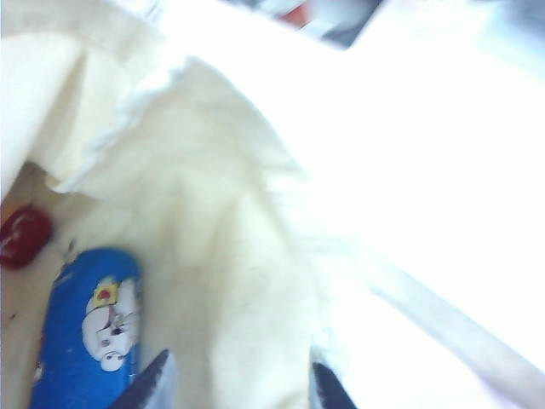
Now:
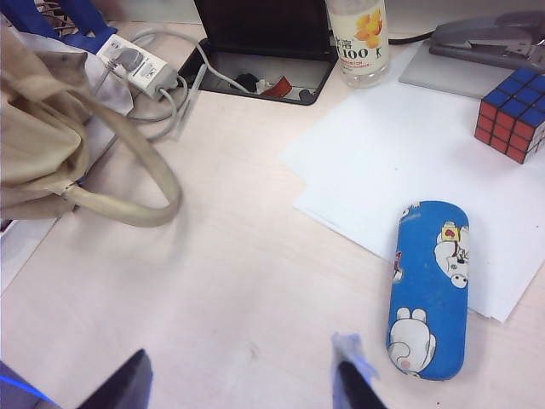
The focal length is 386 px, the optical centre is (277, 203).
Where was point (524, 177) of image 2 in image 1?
out of view
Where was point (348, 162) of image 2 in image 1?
[389, 144]
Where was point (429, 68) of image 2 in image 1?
[506, 41]
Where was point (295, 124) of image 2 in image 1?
[319, 73]
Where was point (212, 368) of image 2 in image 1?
out of view
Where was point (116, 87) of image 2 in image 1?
out of view
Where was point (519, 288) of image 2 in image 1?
out of view
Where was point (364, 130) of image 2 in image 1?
[413, 104]
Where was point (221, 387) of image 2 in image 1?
out of view
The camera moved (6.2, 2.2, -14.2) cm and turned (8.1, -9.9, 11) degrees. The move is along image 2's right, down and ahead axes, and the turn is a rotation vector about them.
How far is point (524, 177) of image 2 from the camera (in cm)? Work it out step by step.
In image 1: out of view, so can't triangulate
Estimated depth ≈ 39.4 cm
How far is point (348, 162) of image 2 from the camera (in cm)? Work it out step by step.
In image 1: (389, 144)
Lens distortion: small
Without the rotation = (389, 144) rotated by (-8.1, 9.9, -11) degrees = (454, 169)
Shift in x = 454 - 348 = 106 px
Pixels from centre = 454 - 277 = 177 px
Depth = (focal length · move right - pixels from centre · move ahead) / shift = (386 · 6.2 - 177 · (-14.2)) / 106 = (2393.2 - (-2513.4)) / 106 = 4906.6 / 106 = 46.3 cm
